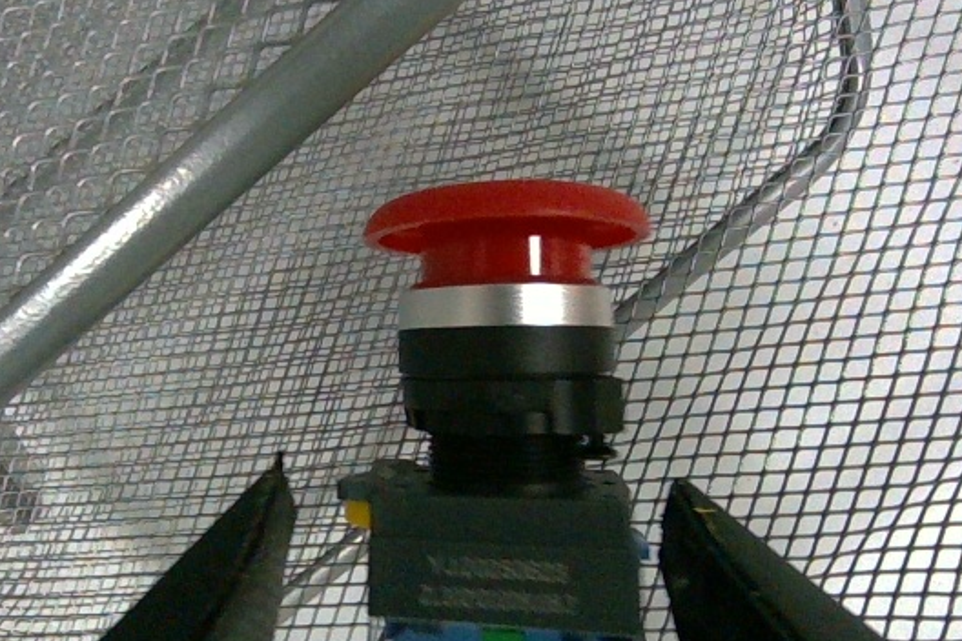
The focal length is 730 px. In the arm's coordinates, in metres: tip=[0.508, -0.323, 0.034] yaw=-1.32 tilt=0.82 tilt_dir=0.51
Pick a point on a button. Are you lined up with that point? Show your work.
Button: pixel (509, 239)
Spot straight below the gripper: (462, 473)
Offset right in the picture ≈ 0.009 m
Offset up in the picture ≈ 0.029 m
Picture right, in the arm's axes = (cos(yaw), sin(yaw)) = (cos(-1.32), sin(-1.32)) = (0.248, -0.969)
Picture up, in the arm's axes = (-sin(yaw), cos(yaw)) = (0.969, 0.248)
Move = offset right × picture right + offset up × picture up = 0.009 × (0.248, -0.969) + 0.029 × (0.969, 0.248) = (0.030, -0.002) m
New position = tip + move = (0.508, -0.323) + (0.030, -0.002) = (0.538, -0.325) m
Length of the move = √(0.030² + (-0.002)²) = 0.030 m
Lined up (within 0.02 m)? 0.030 ≥ 0.02, so no
